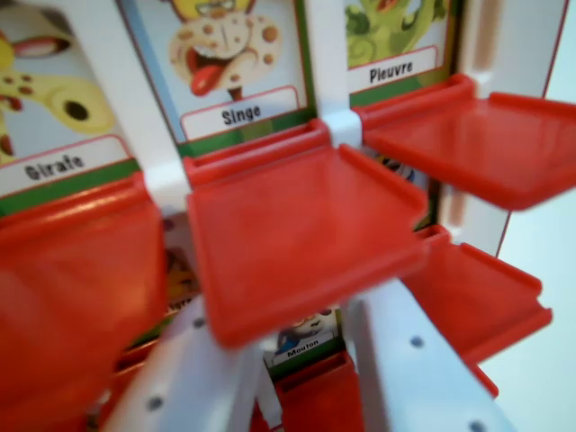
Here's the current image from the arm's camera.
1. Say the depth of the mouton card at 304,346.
3.9in, roughly.
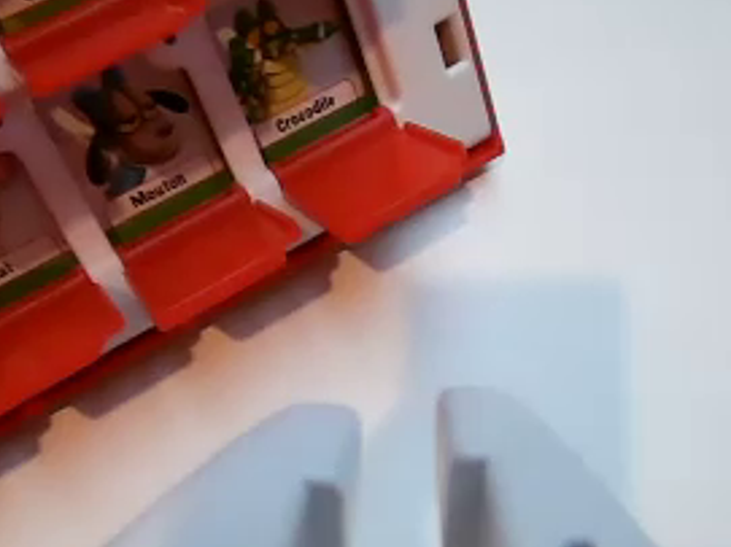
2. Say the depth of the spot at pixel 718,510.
7.0in, roughly.
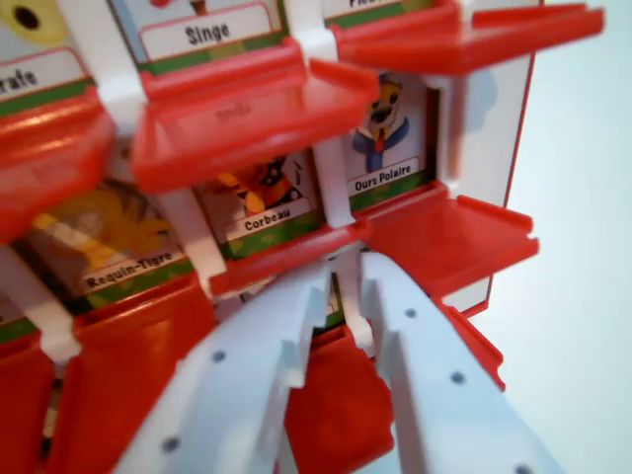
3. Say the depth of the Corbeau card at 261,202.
3.0in, roughly.
